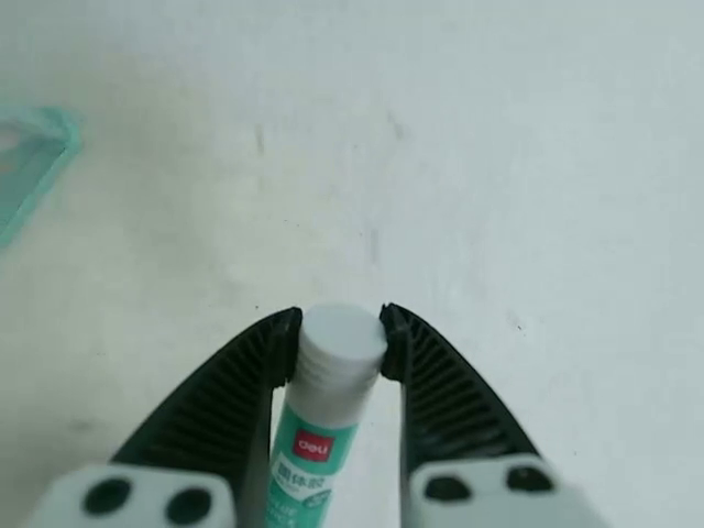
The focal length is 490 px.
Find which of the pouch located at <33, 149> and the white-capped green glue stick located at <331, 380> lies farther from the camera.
It's the pouch.
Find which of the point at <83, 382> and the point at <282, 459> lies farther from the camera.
It's the point at <83, 382>.
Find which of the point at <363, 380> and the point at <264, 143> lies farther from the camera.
It's the point at <264, 143>.
